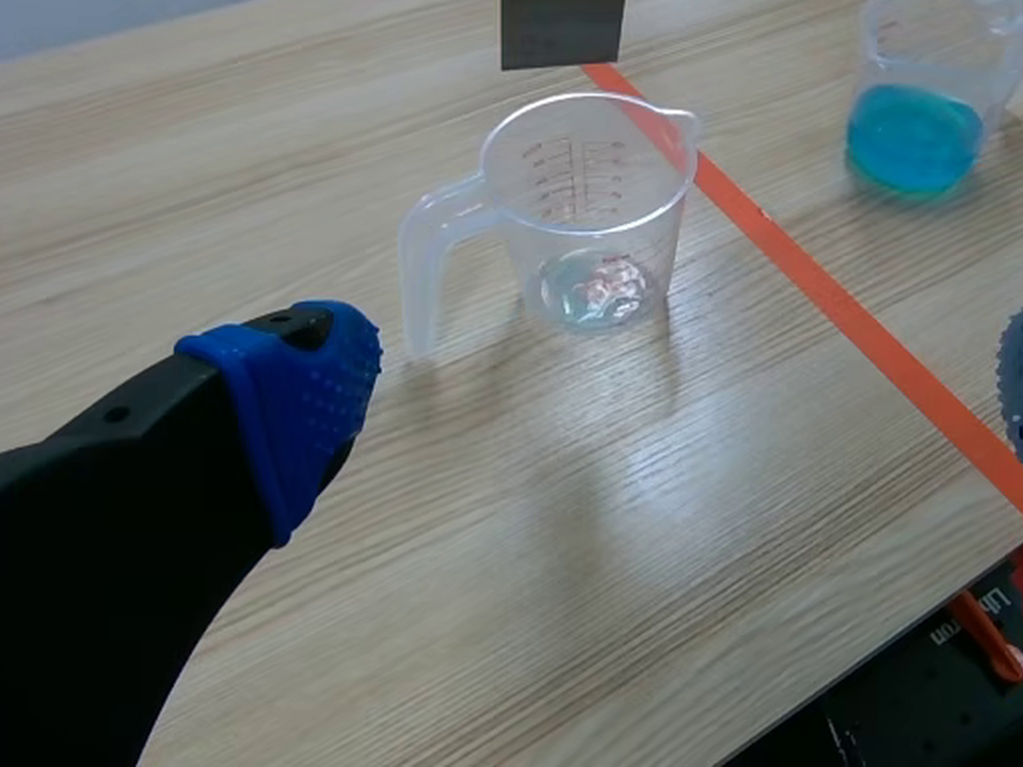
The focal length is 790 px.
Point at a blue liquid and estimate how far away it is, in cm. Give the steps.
Location: (912, 136)
Edge pixels: (849, 119), (973, 160)
Size in pixels = sqrt((973 - 849)^2 + (160 - 119)^2) = 131 px
Physical size ≈ 7.3 cm
Distance = focal length * physical size / size in pixels = 790 * 7.3 / 131 = 44.0 cm
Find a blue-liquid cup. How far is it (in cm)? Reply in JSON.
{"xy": [930, 68], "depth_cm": 40.1}
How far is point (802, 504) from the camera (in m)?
0.334
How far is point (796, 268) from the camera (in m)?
0.420
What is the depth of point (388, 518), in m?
0.329
